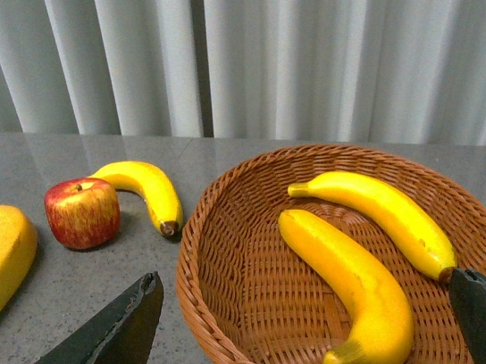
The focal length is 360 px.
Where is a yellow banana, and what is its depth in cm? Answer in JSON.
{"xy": [414, 231], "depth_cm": 31.2}
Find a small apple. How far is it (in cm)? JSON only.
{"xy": [82, 204], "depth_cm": 33.7}
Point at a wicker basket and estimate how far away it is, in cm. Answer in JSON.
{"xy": [261, 313], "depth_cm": 26.9}
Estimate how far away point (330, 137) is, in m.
0.66
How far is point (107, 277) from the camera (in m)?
0.33
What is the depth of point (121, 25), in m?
0.57
